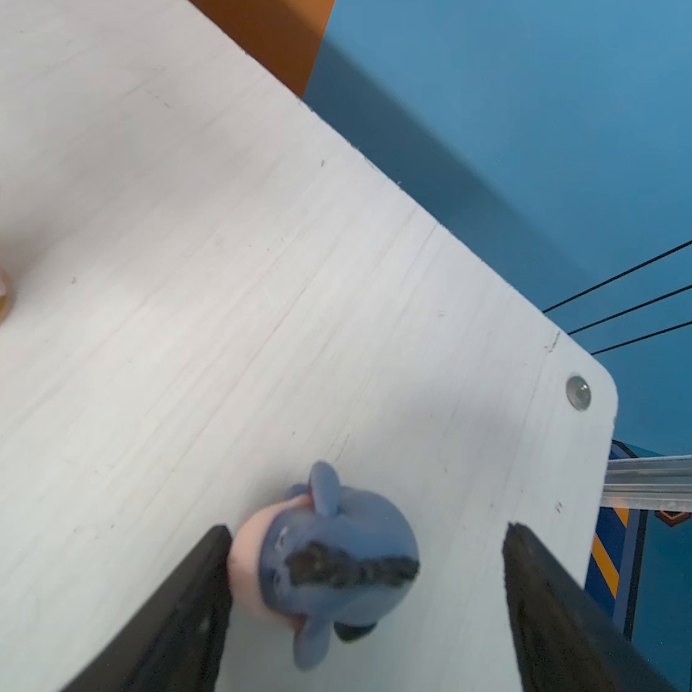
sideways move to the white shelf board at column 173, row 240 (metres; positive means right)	-0.054
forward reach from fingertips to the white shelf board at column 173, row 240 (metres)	0.053
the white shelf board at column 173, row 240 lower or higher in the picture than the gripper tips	higher
